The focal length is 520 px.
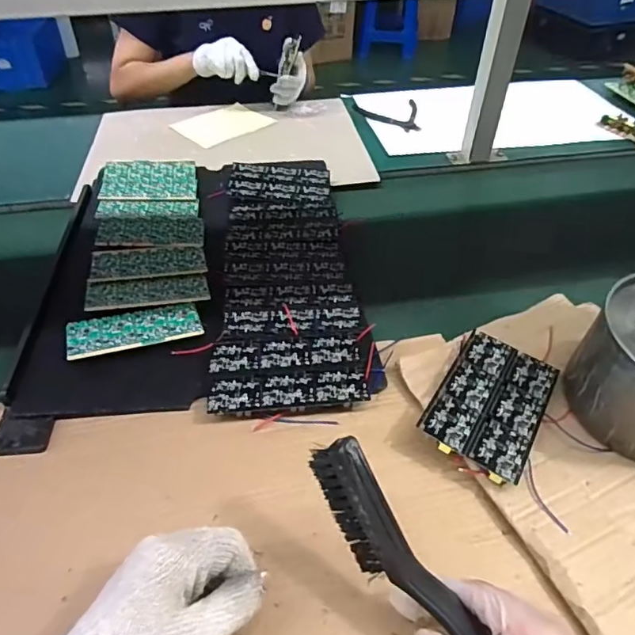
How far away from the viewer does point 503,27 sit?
0.744 metres

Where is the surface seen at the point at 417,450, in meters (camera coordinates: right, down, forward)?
(0.092, 0.122, 0.488)

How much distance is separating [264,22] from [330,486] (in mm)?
1063

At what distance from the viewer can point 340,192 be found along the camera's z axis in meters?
0.826

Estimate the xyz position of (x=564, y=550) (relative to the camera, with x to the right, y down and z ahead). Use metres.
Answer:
(0.191, 0.180, 0.417)

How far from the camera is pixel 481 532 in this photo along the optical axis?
1.433ft

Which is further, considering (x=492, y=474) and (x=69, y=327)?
(x=69, y=327)

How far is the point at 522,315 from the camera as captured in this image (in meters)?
0.597

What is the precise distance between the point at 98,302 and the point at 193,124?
54.0 centimetres

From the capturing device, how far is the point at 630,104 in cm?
106.8

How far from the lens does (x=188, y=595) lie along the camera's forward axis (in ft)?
1.091

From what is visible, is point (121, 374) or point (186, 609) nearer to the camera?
point (186, 609)

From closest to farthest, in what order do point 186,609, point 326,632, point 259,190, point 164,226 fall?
point 186,609, point 326,632, point 164,226, point 259,190

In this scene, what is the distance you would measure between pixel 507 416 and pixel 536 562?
122mm

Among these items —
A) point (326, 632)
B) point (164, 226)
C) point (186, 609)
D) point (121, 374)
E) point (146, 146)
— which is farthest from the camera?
point (146, 146)

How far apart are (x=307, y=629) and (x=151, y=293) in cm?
38.8

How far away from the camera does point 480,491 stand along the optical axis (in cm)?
46.1

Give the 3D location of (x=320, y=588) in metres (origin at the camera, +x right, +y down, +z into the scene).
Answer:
(0.001, 0.206, 0.401)

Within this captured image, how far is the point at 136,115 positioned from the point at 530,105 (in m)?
0.778

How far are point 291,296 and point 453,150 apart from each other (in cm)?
47.6

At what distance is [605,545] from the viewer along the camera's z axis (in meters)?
0.426

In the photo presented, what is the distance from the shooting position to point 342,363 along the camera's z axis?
528mm

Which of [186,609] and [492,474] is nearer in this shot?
[186,609]
